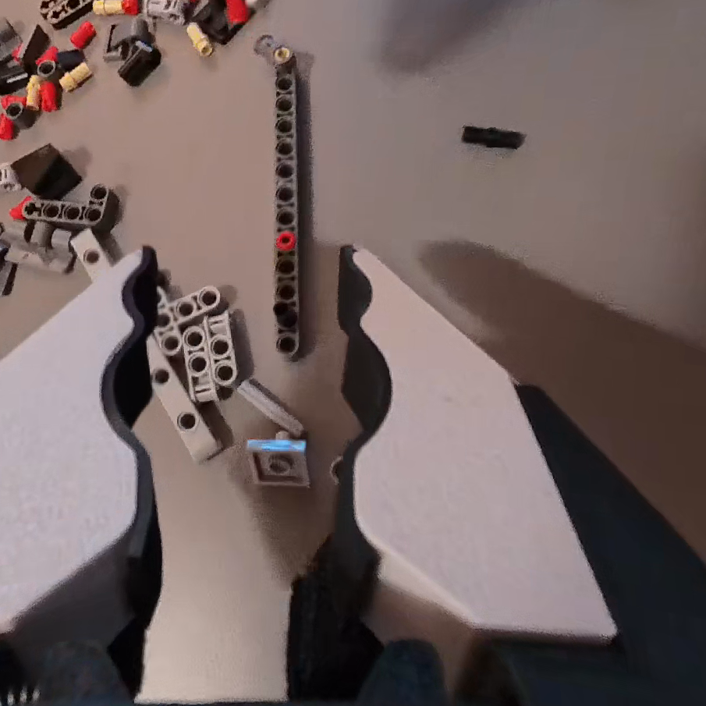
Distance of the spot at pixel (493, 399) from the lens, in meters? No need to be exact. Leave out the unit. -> 0.10
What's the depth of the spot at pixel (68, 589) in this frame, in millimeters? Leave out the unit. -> 63
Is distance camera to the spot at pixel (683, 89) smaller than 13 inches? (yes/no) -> Yes
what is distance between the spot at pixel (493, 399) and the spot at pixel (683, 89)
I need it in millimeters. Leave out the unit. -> 152
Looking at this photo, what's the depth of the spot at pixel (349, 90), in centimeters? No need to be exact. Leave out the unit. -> 21
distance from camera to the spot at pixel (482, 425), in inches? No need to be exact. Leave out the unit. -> 4
